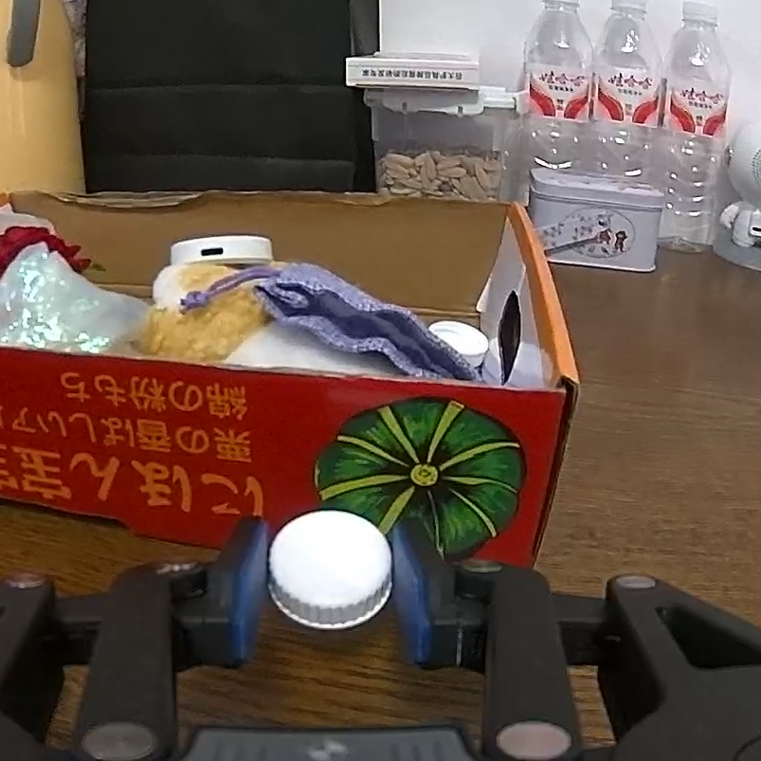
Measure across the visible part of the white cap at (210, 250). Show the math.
Physical size ≈ 3.9 cm
Endpoints: (170, 251), (272, 249)
Apparent size = sqrt((272 - 170)^2 + (251 - 249)^2) = 102 px
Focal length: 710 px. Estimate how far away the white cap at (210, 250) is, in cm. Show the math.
Depth = focal length * physical size / apparent size = 710 * 3.9 / 102 = 27.1 cm
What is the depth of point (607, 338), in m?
0.395
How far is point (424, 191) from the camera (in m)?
0.535
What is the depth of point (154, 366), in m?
0.193
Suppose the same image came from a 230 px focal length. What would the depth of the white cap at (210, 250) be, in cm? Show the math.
Depth = focal length * physical size / apparent size = 230 * 3.9 / 102 = 8.8 cm
